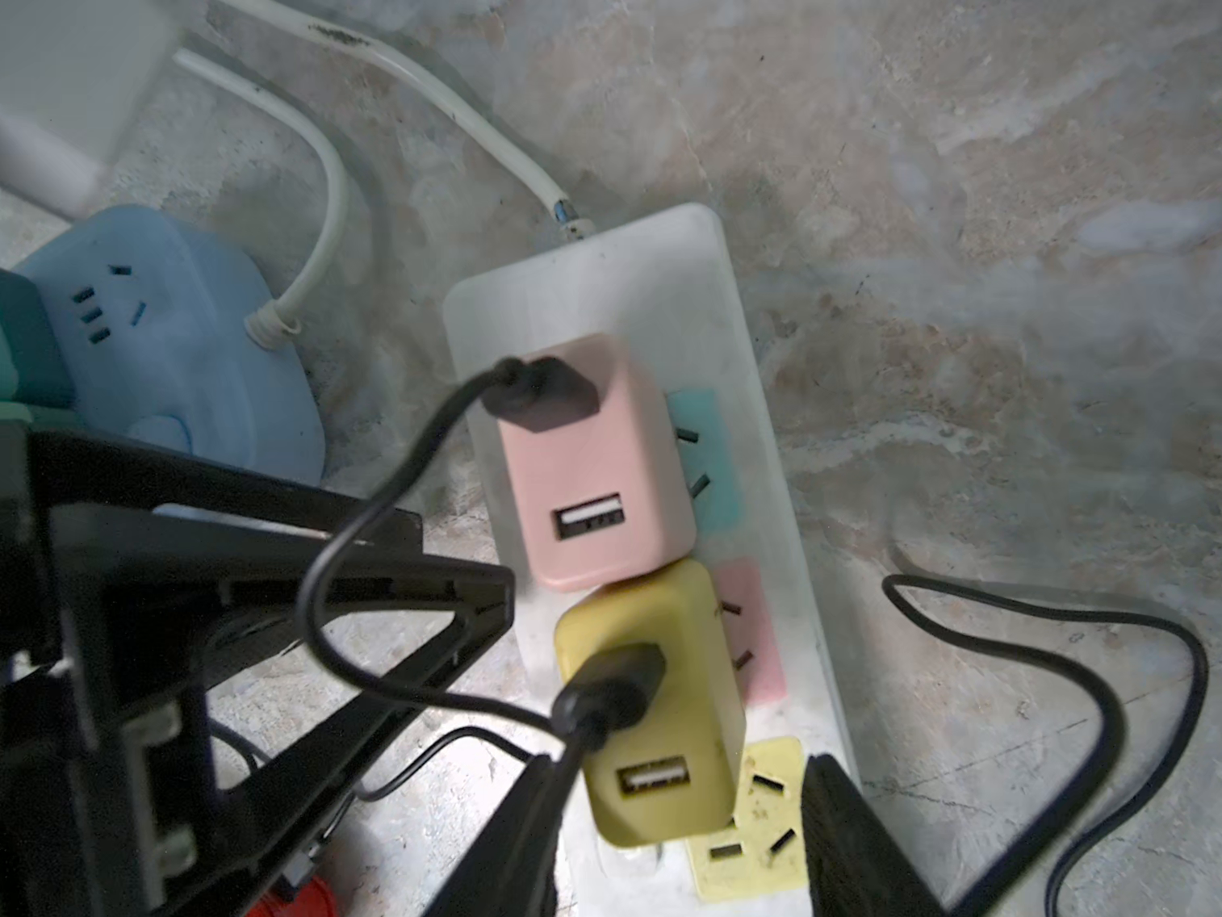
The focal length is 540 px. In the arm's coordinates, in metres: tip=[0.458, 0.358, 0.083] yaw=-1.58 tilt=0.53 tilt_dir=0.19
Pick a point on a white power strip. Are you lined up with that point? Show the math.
White power strip: pixel (636, 276)
Going straight down, the gripper lands at: (671, 788)
Error right in the image ≈ -0.015 m
Error up in the image ≈ 0.102 m
Image right, in the arm's axes = (cos(yaw), sin(yaw)) = (cos(-1.58), sin(-1.58)) = (-0.009, -1.000)
Image up, in the arm's axes = (-sin(yaw), cos(yaw)) = (1.000, -0.009)
Move = error right × image right + error up × image up = -0.015 × (-0.009, -1.000) + 0.102 × (1.000, -0.009) = (0.102, 0.014) m
New position = tip + move = (0.458, 0.358) + (0.102, 0.014) = (0.560, 0.372) m
Length of the move = √(0.102² + 0.014²) = 0.103 m
Lined up (within 0.02 m)? 0.103 ≥ 0.02, so no
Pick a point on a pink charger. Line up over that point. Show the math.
Pink charger: pixel (594, 471)
Going straight down, the gripper lands at: (671, 788)
Error right in the image ≈ -0.013 m
Error up in the image ≈ 0.051 m
Image right, in the arm's axes = (cos(yaw), sin(yaw)) = (cos(-1.58), sin(-1.58)) = (-0.009, -1.000)
Image up, in the arm's axes = (-sin(yaw), cos(yaw)) = (1.000, -0.009)
Move = error right × image right + error up × image up = -0.013 × (-0.009, -1.000) + 0.051 × (1.000, -0.009) = (0.051, 0.013) m
New position = tip + move = (0.458, 0.358) + (0.051, 0.013) = (0.509, 0.371) m
Length of the move = √(0.051² + 0.013²) = 0.053 m
Lined up before the move (within 0.02 m)? 0.053 ≥ 0.02, so no
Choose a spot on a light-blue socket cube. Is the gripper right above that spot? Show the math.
Light-blue socket cube: pixel (173, 337)
Going straight down, the gripper lands at: (671, 788)
Error right in the image ≈ -0.150 m
Error up in the image ≈ 0.090 m
Image right, in the arm's axes = (cos(yaw), sin(yaw)) = (cos(-1.58), sin(-1.58)) = (-0.009, -1.000)
Image up, in the arm's axes = (-sin(yaw), cos(yaw)) = (1.000, -0.009)
Move = error right × image right + error up × image up = -0.150 × (-0.009, -1.000) + 0.090 × (1.000, -0.009) = (0.091, 0.149) m
New position = tip + move = (0.458, 0.358) + (0.091, 0.149) = (0.549, 0.507) m
Length of the move = √(0.091² + 0.149²) = 0.175 m
Lined up (within 0.02 m)? 0.175 ≥ 0.02, so no
